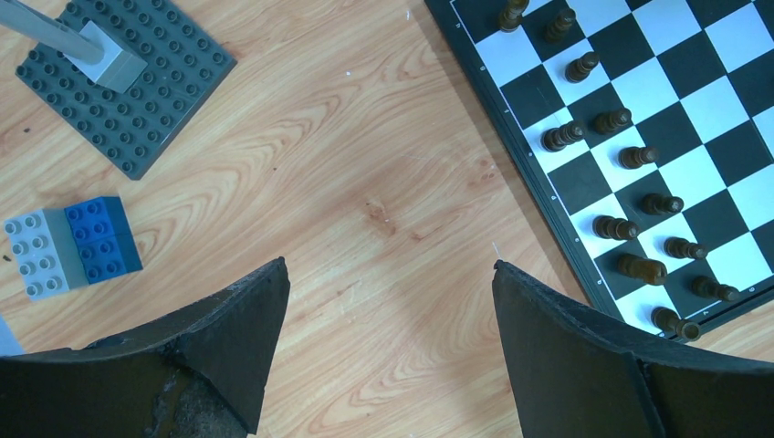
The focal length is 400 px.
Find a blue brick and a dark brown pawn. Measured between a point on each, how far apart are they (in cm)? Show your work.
Blue brick: pixel (98, 221), depth ≈ 30.6 cm
Dark brown pawn: pixel (667, 321), depth ≈ 27.5 cm
Difference in the image plane ≈ 43.0 cm
Depth difference = 30.6 − 27.5 = 3.1 cm
Distance = √(difference in the image plane² + depth difference²) = √(43.0² + 3.1²) = 43.1 cm
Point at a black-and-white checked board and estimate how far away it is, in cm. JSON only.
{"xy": [684, 50], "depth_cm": 27.6}
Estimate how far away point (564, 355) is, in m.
0.089
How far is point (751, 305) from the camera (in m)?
0.280
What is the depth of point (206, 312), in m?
0.092
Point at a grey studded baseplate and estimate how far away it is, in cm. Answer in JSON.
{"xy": [130, 122], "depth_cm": 31.2}
